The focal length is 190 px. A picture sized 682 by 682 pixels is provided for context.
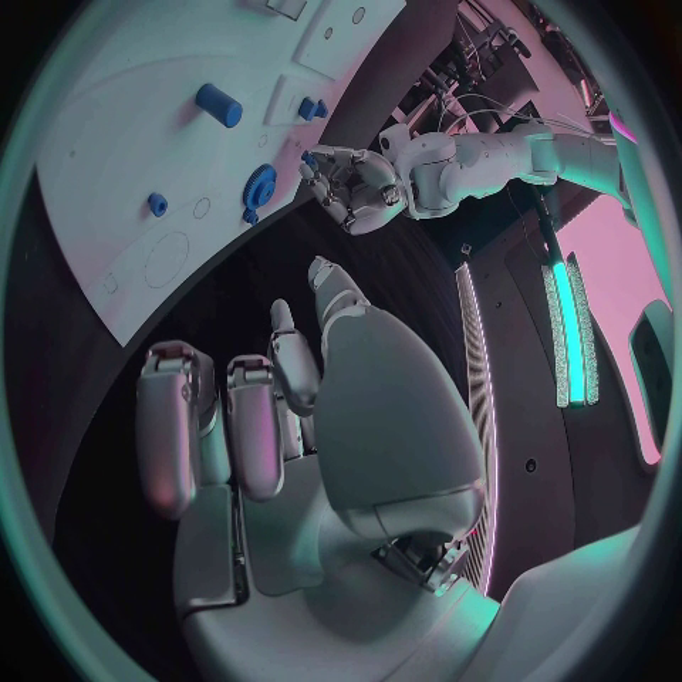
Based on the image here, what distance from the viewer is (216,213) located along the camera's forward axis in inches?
7.98

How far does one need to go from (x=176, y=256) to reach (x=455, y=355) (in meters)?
2.157

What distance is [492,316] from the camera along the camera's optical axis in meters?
1.984

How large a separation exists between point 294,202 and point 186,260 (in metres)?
0.321

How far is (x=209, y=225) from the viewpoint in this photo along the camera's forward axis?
20.4 cm

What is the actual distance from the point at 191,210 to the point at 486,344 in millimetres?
2689

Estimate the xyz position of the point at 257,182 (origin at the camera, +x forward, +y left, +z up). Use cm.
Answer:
(22.3, 11.0, 17.8)

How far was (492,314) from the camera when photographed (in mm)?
1992

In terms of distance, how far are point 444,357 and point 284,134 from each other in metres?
1.697

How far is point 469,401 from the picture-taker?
1757mm

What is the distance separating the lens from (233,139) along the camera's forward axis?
144mm

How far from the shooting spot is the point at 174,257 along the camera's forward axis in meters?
0.175

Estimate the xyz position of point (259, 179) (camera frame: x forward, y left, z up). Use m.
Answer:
(0.222, 0.107, 0.181)

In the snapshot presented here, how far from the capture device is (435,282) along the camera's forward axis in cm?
194.9

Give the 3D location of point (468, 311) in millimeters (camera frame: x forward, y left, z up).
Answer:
(2316, -1870, 321)

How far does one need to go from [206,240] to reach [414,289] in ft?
5.098

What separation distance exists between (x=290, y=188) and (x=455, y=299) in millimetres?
2699

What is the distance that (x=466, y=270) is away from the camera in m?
2.597
